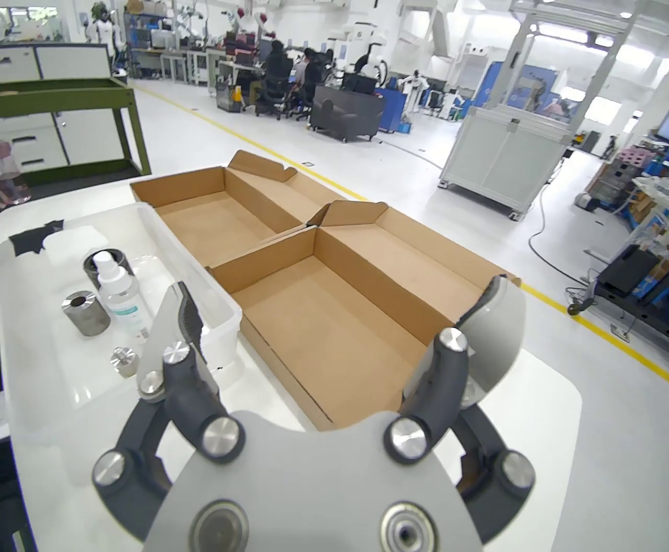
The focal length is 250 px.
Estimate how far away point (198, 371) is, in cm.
7.9
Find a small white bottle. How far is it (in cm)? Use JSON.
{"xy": [119, 288], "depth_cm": 26.5}
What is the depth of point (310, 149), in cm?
287.6
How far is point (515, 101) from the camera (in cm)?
206.5
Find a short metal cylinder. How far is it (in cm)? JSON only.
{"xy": [82, 307], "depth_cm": 29.8}
